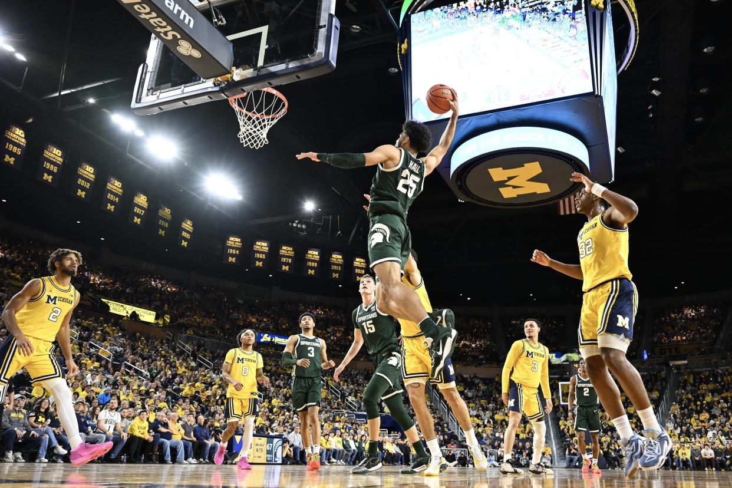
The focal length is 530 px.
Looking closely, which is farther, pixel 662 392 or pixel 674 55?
pixel 662 392

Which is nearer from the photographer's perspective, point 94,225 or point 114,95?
point 114,95

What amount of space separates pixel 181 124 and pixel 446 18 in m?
11.2

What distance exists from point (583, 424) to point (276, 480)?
7.35 m

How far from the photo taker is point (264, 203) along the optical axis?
2534 cm

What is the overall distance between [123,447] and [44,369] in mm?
6050

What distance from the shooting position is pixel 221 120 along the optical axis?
17453 mm

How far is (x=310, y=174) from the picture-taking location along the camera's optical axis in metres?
21.5

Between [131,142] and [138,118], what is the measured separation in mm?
1881

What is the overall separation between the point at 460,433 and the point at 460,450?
4.28 m

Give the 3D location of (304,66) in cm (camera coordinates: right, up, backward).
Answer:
(-76, 219, -648)

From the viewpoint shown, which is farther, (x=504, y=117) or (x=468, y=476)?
(x=504, y=117)

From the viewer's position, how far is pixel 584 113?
9500 millimetres

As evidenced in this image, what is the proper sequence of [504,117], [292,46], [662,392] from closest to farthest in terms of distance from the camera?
[292,46]
[504,117]
[662,392]

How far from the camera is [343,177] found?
19.5 metres

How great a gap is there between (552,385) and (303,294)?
15.2 metres

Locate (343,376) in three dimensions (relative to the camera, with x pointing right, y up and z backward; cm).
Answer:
(-115, -672, -2673)

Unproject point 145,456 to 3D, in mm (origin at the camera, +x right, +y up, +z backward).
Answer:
(-4250, -4102, -10164)

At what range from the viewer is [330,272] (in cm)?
3078

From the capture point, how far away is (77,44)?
12977 millimetres

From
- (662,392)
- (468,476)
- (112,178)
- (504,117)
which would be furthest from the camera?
(662,392)

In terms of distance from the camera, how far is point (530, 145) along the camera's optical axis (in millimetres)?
10039

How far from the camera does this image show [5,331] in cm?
1347
